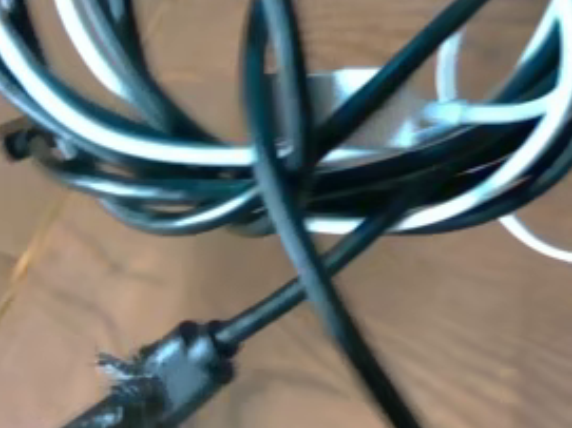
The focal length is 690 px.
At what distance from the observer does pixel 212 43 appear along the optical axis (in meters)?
0.710

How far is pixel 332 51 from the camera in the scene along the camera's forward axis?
1.598 ft

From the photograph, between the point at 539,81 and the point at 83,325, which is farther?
the point at 83,325

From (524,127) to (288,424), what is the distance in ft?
0.868

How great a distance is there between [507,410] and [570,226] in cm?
7.4

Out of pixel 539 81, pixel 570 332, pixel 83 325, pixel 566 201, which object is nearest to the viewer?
pixel 539 81

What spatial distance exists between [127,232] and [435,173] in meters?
0.568

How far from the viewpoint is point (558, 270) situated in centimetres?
25.0

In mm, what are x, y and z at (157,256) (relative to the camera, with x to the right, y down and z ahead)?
(-99, 33, 587)

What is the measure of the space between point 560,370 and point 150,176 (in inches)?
6.47

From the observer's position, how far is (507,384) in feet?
0.818

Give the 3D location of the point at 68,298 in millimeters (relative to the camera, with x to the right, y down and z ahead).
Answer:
(-203, 80, 720)

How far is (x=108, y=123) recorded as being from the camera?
141 millimetres

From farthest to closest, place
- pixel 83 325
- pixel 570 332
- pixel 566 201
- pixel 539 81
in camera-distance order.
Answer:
pixel 83 325, pixel 566 201, pixel 570 332, pixel 539 81

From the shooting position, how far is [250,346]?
0.413 meters

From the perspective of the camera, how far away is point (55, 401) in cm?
62.9

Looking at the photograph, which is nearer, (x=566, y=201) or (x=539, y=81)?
(x=539, y=81)

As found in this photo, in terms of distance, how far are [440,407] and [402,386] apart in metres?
0.025

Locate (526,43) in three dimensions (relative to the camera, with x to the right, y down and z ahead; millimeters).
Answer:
(117, -84, 317)

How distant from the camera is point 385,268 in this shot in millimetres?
338

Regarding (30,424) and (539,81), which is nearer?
(539,81)

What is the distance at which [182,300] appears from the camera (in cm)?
51.2

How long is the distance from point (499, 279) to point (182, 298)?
28.9cm
